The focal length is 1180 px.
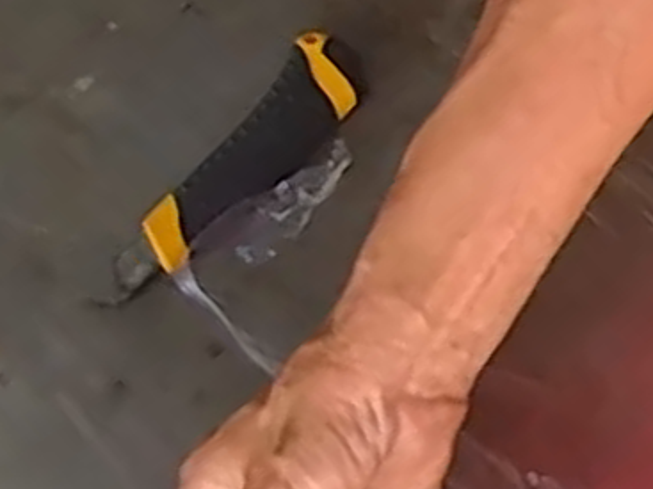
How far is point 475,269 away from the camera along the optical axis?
0.391 meters

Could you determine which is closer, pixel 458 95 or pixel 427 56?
pixel 458 95

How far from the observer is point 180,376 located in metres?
0.526

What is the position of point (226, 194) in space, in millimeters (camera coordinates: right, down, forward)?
(-46, -23, 548)

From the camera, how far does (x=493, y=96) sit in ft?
1.269

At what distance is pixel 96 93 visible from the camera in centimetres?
59.0

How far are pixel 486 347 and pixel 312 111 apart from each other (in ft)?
0.646

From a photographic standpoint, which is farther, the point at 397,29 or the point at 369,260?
the point at 397,29

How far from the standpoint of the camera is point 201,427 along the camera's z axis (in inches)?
20.40

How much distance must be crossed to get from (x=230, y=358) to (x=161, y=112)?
0.135 meters

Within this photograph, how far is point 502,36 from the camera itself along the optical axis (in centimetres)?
38.6

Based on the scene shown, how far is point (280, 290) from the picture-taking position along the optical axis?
1.771 ft

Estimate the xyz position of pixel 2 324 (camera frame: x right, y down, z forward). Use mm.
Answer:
(-146, 36, 540)

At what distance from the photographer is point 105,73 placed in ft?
1.950

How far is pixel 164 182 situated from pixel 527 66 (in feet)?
0.756

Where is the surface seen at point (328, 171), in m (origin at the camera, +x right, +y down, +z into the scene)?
(0.001, -0.035, 0.558)

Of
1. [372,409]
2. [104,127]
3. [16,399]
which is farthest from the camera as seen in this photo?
[104,127]

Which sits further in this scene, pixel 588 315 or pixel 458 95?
pixel 588 315

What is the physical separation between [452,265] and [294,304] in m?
0.162

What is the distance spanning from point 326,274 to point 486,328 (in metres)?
0.153

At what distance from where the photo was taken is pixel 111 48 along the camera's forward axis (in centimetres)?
60.1

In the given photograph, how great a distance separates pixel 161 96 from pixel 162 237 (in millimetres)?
85

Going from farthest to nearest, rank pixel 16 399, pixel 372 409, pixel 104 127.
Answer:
pixel 104 127 → pixel 16 399 → pixel 372 409
